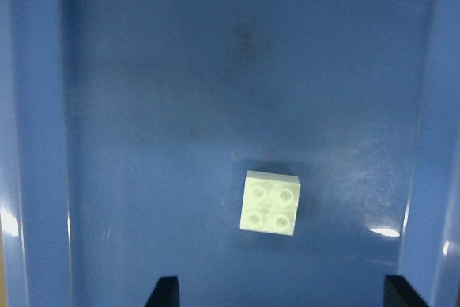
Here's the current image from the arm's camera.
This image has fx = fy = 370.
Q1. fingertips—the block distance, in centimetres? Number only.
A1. 6.2

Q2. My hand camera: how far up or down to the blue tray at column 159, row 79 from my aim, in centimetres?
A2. 9.4 up

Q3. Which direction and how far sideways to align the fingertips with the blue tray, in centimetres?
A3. 7.1 left

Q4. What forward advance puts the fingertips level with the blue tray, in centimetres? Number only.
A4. 7.3

